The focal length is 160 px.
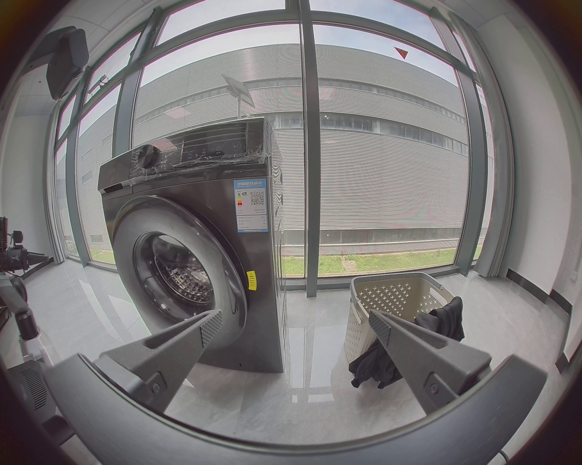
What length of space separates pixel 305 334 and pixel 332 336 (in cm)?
13.6

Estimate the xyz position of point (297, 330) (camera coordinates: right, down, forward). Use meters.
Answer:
(0.033, 0.502, 0.728)

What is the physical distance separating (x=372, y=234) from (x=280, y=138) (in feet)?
2.850

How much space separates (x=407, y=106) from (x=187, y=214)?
1398 millimetres

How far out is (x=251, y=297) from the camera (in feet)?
1.229

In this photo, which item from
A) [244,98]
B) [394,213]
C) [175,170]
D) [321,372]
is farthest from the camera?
[394,213]

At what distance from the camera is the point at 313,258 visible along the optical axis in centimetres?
89.9

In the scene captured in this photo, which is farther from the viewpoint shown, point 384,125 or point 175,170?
point 384,125

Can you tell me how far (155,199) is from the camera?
269mm

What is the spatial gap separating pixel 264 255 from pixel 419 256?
53.10 inches

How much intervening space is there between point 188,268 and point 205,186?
28.3 centimetres

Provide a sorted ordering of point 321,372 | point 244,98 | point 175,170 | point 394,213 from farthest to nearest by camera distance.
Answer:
point 394,213 → point 244,98 → point 321,372 → point 175,170

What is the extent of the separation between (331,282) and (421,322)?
2.433 ft

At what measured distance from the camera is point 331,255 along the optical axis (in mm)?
1070

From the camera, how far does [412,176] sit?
89.8 cm

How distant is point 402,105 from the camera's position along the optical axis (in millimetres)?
746

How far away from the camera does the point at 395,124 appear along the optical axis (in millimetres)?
797

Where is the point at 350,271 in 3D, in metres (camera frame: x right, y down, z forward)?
(0.441, 0.289, 1.107)

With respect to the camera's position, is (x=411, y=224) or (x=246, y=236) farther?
(x=411, y=224)

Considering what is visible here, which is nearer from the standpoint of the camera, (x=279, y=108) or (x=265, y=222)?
(x=265, y=222)

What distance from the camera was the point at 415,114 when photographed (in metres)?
0.758

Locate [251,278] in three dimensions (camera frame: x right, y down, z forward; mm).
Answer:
(-94, 109, 358)

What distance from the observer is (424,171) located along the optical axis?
2.891 ft
